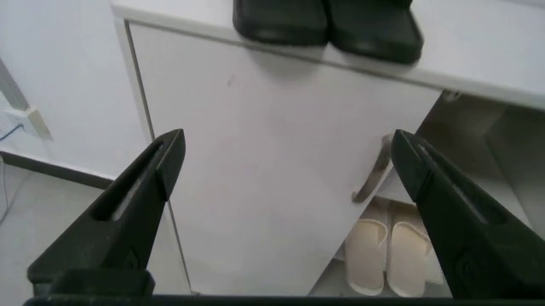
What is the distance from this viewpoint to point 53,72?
482mm

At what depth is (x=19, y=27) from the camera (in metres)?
0.442

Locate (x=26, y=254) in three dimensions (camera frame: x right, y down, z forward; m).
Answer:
(-0.672, 0.279, 0.763)

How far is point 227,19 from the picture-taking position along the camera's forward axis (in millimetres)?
233

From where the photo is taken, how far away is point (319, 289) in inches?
25.25

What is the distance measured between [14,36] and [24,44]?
1.6cm

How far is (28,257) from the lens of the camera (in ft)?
2.472

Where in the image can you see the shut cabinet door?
(255, 170)

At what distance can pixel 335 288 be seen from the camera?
25.17 inches

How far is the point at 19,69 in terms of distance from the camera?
0.489 metres

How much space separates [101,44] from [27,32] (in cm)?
12.7

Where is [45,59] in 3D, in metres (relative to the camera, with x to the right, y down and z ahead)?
(-0.383, -0.160, 0.469)

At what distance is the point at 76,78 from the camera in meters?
0.480
